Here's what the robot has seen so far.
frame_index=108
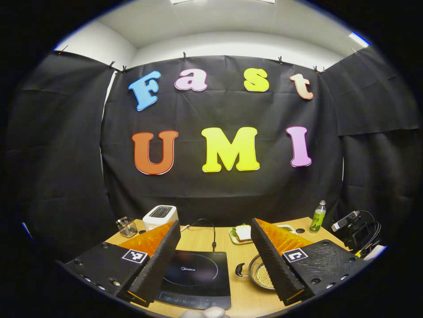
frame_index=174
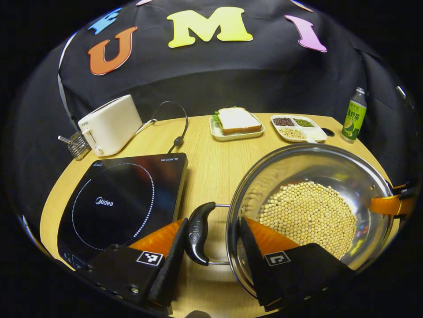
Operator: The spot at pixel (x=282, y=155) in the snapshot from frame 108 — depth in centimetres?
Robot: 80.1
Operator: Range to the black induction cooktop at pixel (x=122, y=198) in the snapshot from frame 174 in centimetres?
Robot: 18.0
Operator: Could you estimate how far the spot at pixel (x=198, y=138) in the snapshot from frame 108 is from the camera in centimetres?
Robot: 82.4
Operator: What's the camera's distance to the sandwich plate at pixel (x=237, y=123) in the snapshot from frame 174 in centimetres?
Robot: 35.3
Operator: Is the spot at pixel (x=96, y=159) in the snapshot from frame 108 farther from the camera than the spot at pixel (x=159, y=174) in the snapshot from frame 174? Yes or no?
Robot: Yes.
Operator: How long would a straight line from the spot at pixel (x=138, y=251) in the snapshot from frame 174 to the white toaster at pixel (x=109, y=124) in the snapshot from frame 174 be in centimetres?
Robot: 40.3
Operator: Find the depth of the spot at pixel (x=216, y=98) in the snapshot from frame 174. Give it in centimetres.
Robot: 53.5
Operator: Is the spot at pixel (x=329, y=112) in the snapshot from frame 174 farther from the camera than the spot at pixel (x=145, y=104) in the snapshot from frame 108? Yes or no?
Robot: No.
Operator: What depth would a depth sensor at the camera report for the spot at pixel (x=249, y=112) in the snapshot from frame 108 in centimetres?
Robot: 82.6
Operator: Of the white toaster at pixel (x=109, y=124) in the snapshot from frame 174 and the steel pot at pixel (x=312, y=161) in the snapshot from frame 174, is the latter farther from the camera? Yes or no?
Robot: No.
